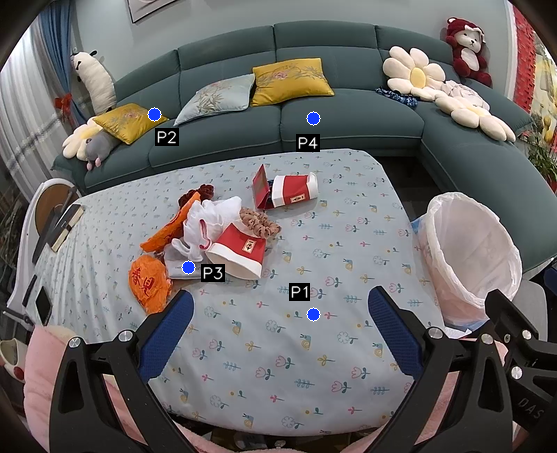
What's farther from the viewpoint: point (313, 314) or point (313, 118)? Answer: point (313, 118)
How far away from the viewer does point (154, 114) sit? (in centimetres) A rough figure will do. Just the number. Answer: 117
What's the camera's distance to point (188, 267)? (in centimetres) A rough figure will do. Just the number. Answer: 33
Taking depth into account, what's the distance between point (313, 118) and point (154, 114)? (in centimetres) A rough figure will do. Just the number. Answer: 113
